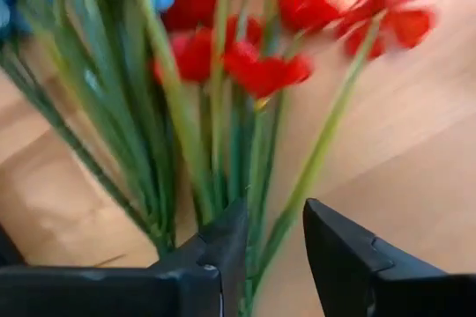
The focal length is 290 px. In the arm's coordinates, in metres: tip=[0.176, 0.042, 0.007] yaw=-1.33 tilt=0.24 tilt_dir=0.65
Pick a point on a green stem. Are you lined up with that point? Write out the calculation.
Green stem: pixel (313, 164)
Going straight down, the gripper lands at: (267, 195)
Error right in the image ≈ 0.020 m
Error up in the image ≈ 0.015 m
Image right, in the arm's axes = (cos(yaw), sin(yaw)) = (cos(-1.33), sin(-1.33)) = (0.238, -0.971)
Image up, in the arm's axes = (-sin(yaw), cos(yaw)) = (0.971, 0.238)
Move = error right × image right + error up × image up = 0.020 × (0.238, -0.971) + 0.015 × (0.971, 0.238) = (0.019, -0.016) m
New position = tip + move = (0.176, 0.042) + (0.019, -0.016) = (0.195, 0.026) m
Distance to move = √(0.019² + (-0.016)²) = 0.025 m
Lined up (within 0.02 m)? 0.025 ≥ 0.02, so no
